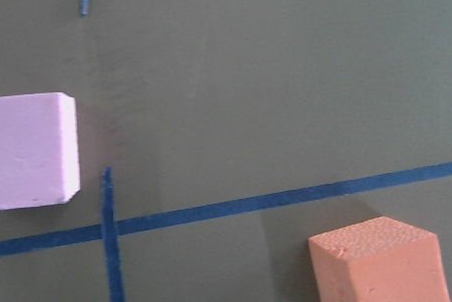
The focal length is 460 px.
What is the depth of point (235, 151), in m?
0.322
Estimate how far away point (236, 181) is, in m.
0.320
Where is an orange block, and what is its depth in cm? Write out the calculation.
Position in the image: (379, 271)
Edge pixels: (320, 294), (442, 267)
Apparent size = √((442 - 320)² + (294 - 267)²) = 125 px
Physical size ≈ 7.9 cm
Distance from the camera = focal length × physical size / apparent size = 460 × 7.9 / 125 = 29.1 cm
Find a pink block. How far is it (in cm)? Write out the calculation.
Position in the image: (9, 149)
Edge pixels: (3, 96), (13, 207)
Apparent size = √((13 - 3)² + (207 - 96)²) = 111 px
Physical size ≈ 5.9 cm
Distance from the camera = focal length × physical size / apparent size = 460 × 5.9 / 111 = 24.5 cm
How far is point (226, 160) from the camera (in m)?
0.321
